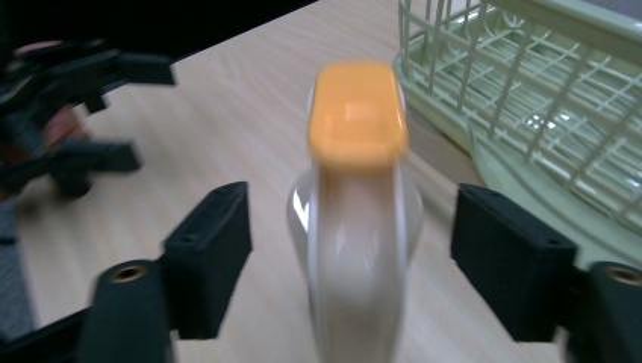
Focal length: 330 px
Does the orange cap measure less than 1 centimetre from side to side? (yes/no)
No.
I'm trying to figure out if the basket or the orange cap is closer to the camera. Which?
The orange cap.
